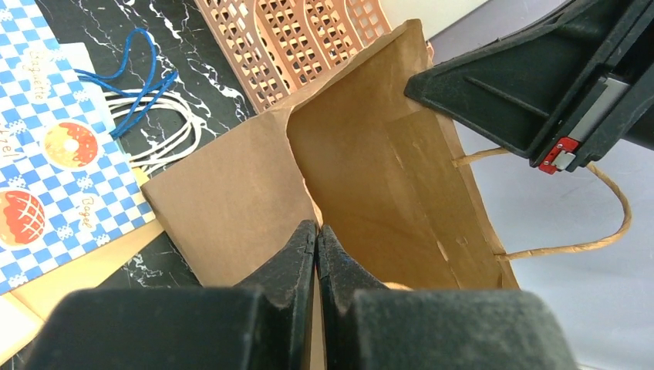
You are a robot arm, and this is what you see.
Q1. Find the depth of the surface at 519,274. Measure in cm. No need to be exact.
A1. 73 centimetres

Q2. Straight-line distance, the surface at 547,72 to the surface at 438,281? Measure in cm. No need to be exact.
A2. 16 centimetres

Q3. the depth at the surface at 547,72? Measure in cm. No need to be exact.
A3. 17 centimetres

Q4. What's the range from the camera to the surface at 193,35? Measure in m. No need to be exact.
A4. 0.45 metres

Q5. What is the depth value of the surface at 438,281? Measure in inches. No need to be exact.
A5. 10 inches

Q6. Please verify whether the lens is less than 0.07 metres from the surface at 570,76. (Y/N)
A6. N

